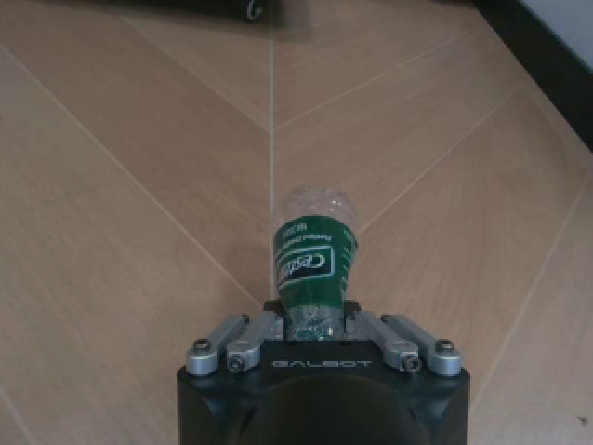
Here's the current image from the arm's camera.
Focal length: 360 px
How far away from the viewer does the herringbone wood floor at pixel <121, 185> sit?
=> 0.292 metres
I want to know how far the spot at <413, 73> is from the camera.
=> 0.508 metres
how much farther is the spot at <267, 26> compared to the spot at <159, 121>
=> 0.154 metres
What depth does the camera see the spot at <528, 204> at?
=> 0.385 metres
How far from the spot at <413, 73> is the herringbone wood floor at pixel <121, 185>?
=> 0.419 metres
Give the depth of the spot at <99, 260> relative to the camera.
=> 0.251 metres
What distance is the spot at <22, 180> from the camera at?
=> 0.276 metres
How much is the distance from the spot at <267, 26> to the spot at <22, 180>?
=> 0.370 metres
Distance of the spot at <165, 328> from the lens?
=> 0.233 metres
